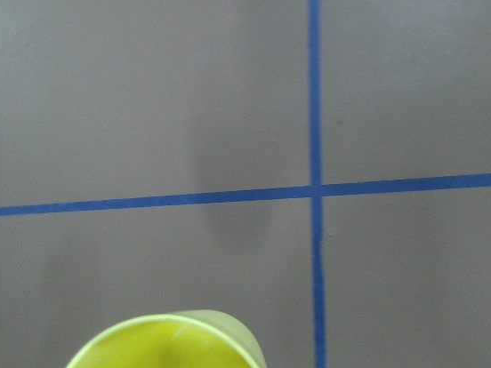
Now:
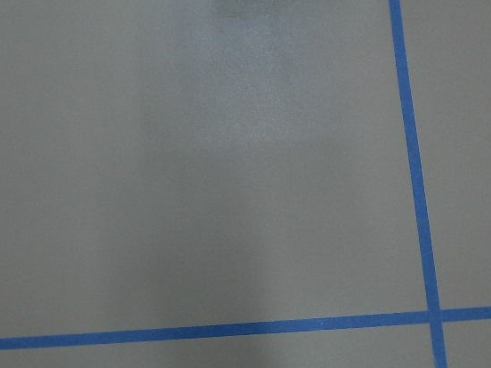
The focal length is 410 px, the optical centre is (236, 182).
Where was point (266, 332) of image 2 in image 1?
out of view
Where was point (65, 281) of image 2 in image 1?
[427, 121]
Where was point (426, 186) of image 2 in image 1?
out of view
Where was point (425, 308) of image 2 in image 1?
out of view
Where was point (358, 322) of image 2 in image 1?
out of view
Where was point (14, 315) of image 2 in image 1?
[368, 158]
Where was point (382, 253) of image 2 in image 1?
out of view
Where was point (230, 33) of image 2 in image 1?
out of view
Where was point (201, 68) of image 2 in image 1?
out of view
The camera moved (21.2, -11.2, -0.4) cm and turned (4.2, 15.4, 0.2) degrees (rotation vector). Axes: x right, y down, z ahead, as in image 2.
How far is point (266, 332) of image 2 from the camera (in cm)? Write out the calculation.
Same point in image 1: out of view, so can't triangulate
Depth ≈ 34.8 cm
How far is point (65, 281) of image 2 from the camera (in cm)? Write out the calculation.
Same point in image 1: (427, 121)
Lens distortion: small
With the camera's turn undone = (427, 121) rotated by (-4.2, -15.4, -0.2) degrees = (304, 155)
Parallax in x = 304 − 65 = 239 px
Pixels from centre = 304 − 236 = 68 px
Depth = (focal length × move right − pixels from centre × move ahead) ÷ parallax = (410 × 21.2 − 68 × (-0.4)) ÷ 239 = (8692 − (-27.2)) ÷ 239 = 8719.2 ÷ 239 = 36.5 cm
